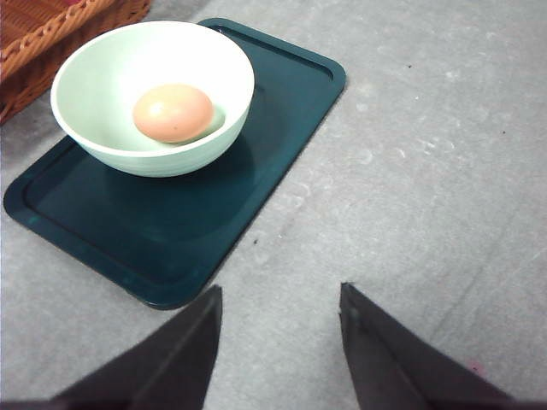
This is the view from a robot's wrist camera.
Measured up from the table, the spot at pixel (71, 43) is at 1.3 inches.
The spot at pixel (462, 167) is 0.0 inches above the table.
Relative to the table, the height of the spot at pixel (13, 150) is 0.0 inches.
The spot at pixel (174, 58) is 1.6 inches above the table.
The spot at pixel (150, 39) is 2.1 inches above the table.
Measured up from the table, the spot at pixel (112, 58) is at 2.0 inches.
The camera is 9.7 inches above the table.
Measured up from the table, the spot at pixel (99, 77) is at 1.8 inches.
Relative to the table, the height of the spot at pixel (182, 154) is 2.2 inches.
